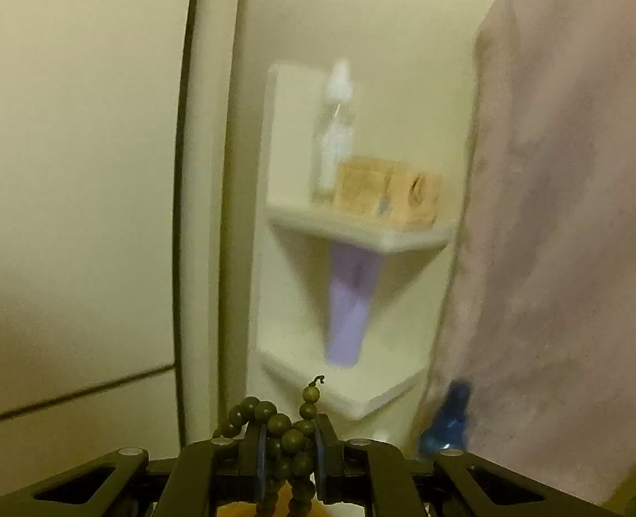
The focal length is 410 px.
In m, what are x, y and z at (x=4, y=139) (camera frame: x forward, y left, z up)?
(0.333, 0.320, 0.140)

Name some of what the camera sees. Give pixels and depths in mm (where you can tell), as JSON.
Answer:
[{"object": "dark bead necklace", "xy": [290, 443]}, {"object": "white corner shelf", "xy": [357, 228], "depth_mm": 268}]

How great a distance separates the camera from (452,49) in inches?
11.96

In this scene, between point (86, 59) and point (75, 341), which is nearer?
point (86, 59)

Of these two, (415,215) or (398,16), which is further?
(398,16)

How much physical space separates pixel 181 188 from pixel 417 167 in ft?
1.003

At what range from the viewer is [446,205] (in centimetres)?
31.4

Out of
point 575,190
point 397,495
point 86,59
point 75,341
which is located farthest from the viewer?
point 75,341

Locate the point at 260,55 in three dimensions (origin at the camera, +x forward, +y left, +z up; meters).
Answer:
(0.451, 0.062, 0.243)

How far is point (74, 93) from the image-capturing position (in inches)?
14.84

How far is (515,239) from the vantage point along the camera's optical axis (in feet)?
0.893

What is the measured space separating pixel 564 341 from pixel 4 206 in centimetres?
52.1

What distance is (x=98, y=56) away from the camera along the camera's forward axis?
0.385m

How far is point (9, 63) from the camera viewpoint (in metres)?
0.315

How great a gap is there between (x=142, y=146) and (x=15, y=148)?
0.497 ft

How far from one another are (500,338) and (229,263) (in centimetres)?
34.2

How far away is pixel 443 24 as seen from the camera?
305mm

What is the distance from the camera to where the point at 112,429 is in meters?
0.481
